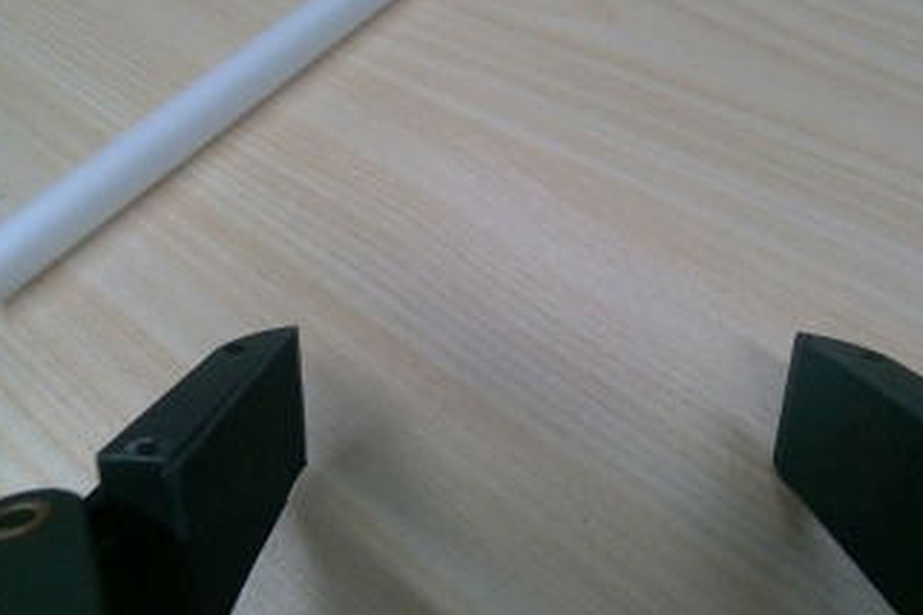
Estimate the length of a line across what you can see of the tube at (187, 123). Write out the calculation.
Physical span ≈ 1.2 cm
Endpoints: (169, 99), (204, 144)
Span in pixels = √((204 - 169)² + (144 - 99)²) = 57 px
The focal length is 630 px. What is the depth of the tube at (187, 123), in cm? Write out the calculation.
Depth = focal length · physical span / span in pixels = 630 · 1.2 / 57 = 13.3 cm
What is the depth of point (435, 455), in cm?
10.6
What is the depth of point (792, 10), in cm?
16.1
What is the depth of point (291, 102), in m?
0.148
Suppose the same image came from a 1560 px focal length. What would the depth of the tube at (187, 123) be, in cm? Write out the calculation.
Depth = focal length · physical span / span in pixels = 1560 · 1.2 / 57 = 32.8 cm
